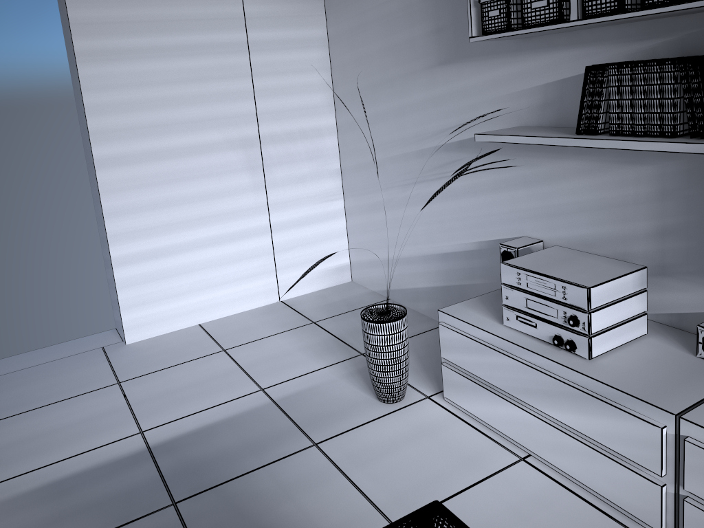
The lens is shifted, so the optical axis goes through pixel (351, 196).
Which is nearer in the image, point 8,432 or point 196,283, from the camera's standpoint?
point 8,432

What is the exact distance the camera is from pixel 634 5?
79.9 inches

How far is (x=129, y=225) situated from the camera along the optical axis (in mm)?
3770

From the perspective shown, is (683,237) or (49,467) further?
(49,467)

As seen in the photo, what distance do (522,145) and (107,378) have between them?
8.45 feet

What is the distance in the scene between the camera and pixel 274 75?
4135mm

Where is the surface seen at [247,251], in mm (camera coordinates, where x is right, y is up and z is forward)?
(-720, -383, 4187)

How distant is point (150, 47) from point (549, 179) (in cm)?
248

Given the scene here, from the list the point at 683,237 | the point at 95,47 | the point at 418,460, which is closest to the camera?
the point at 683,237

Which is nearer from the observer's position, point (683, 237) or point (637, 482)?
point (637, 482)

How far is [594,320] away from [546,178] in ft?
2.75

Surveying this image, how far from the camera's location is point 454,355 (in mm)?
2669

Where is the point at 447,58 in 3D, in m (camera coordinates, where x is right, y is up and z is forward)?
(0.51, 0.74, 3.24)

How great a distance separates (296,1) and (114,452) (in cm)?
296

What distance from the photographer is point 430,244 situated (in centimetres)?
367

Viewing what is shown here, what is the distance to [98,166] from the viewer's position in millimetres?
3639

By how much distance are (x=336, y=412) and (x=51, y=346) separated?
2.19 metres

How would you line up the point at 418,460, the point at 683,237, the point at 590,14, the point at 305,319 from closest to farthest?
1. the point at 590,14
2. the point at 683,237
3. the point at 418,460
4. the point at 305,319

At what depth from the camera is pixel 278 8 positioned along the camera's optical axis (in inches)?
161

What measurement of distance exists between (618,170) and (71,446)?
8.79 ft

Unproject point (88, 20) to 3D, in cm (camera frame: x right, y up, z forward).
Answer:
(-153, 102, 352)

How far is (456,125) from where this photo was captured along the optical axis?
3.27m

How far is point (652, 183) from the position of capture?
2332 mm
